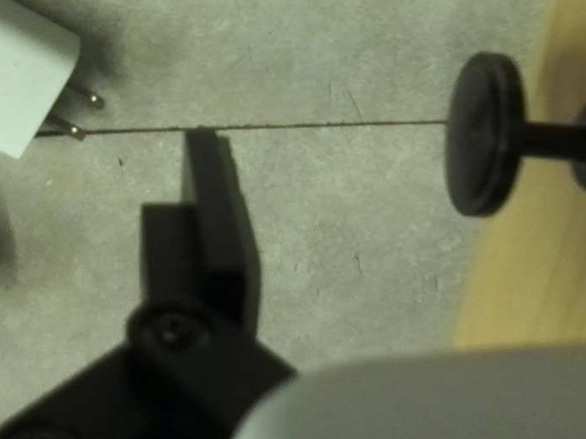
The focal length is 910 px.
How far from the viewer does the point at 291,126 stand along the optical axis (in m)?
0.301

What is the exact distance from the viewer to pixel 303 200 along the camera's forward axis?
31.7 centimetres

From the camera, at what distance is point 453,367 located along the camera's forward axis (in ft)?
0.282

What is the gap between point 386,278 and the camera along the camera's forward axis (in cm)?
34.1

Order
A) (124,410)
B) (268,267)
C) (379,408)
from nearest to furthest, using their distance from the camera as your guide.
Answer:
(379,408) < (124,410) < (268,267)

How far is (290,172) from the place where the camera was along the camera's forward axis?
0.310 meters

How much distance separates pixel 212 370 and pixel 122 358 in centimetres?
1.3

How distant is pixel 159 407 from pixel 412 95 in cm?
21.5

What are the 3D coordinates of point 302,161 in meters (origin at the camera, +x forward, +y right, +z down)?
(0.309, 0.003, -0.019)

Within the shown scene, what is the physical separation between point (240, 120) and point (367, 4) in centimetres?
5.3

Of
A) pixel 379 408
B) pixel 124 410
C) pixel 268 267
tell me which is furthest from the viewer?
pixel 268 267

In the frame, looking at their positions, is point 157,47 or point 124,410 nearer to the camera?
point 124,410

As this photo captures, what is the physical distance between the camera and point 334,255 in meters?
0.332

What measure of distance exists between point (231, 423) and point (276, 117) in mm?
210

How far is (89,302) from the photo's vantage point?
0.326 m

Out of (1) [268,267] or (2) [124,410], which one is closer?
(2) [124,410]

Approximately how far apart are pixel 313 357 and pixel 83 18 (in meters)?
0.160

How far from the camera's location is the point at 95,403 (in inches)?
4.06

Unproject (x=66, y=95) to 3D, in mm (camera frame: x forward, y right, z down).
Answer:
(280, -71, -39)

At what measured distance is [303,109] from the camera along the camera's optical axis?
29.8 centimetres

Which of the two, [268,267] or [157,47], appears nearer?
[157,47]

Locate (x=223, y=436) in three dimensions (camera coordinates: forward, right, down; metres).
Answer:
(0.097, -0.007, 0.022)

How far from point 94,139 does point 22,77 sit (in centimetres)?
4.6
